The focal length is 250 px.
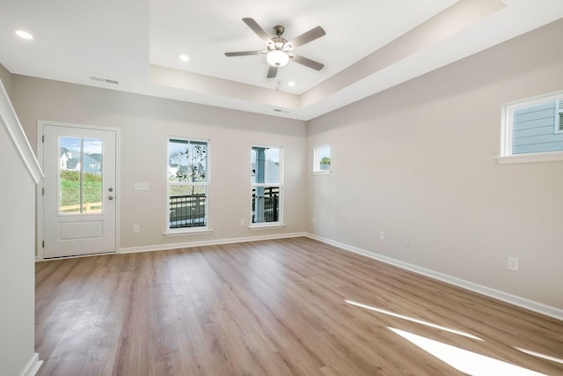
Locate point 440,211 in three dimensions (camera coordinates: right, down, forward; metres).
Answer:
(2.11, 0.32, 3.28)

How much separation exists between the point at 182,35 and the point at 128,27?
687mm

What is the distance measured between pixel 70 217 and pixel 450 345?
5.18 m

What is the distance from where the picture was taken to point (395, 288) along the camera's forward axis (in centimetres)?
295

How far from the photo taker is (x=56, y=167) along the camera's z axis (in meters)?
3.89

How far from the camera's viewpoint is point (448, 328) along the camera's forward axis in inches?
83.0

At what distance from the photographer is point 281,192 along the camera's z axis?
5.84 meters

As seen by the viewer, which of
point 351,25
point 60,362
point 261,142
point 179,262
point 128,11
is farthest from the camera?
point 261,142

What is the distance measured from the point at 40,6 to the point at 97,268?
3.10 m

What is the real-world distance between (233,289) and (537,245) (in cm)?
320

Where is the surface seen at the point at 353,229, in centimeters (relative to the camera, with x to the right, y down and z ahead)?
(134, 77, 462)

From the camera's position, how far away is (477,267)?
9.50 feet

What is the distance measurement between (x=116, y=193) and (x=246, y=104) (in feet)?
9.26

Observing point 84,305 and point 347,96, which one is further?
point 347,96

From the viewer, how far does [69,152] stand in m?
3.98

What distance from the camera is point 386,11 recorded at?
266cm

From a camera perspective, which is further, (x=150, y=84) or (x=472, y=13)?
(x=150, y=84)

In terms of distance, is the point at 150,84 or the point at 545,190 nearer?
the point at 545,190

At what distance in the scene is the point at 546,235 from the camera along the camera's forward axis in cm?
241

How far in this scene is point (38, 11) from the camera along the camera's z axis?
2.34 metres

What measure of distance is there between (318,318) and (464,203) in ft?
7.48

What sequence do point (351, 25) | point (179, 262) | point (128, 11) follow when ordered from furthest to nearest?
point (179, 262)
point (351, 25)
point (128, 11)

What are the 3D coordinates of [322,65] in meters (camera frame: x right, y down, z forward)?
(0.54, -1.62, 3.27)
